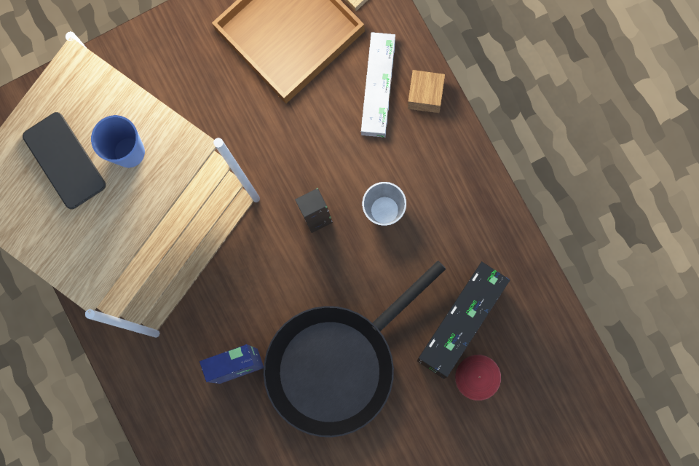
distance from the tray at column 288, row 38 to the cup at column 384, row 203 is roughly 37 cm
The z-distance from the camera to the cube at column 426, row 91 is 238 cm.
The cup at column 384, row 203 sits 241 cm from the camera.
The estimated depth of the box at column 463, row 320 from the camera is 222 cm.
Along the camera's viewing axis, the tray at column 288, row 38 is 246 cm out.
